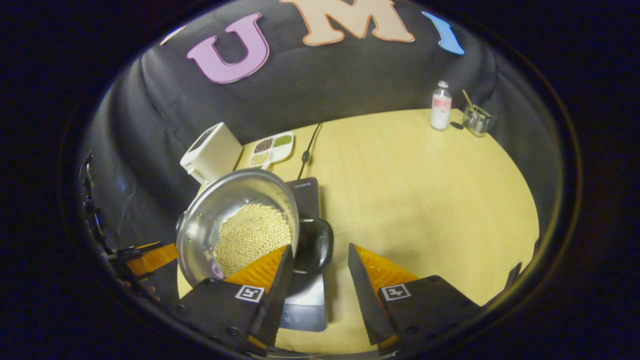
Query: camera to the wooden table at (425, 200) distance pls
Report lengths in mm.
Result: around 284 millimeters
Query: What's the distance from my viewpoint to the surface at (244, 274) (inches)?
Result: around 3.4 inches
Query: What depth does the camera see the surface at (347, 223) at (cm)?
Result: around 30.3 centimeters
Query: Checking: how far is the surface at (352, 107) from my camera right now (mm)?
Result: around 523 millimeters
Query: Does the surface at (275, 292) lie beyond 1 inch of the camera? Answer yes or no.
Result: yes
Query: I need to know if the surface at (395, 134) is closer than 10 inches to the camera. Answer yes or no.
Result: no
